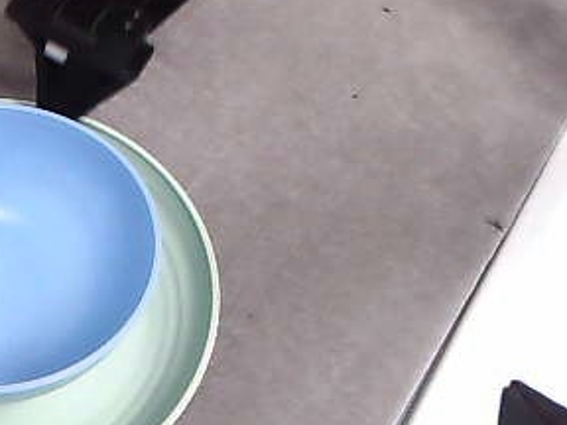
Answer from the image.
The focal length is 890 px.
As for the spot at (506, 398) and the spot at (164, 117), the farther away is the spot at (164, 117).
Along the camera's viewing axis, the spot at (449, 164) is 51.6 centimeters out.
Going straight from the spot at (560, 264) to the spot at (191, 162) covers 20.0 centimeters.
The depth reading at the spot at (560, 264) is 49.0 centimeters.
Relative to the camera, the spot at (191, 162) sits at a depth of 47.2 centimeters.
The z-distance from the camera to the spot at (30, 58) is 48.1 centimeters.
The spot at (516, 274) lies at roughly 48.0 centimeters from the camera.
